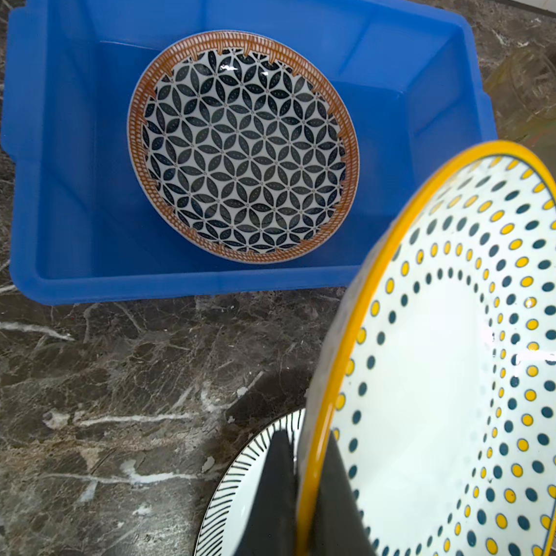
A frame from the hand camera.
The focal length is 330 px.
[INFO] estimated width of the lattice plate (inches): 7.9
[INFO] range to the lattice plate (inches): 12.4
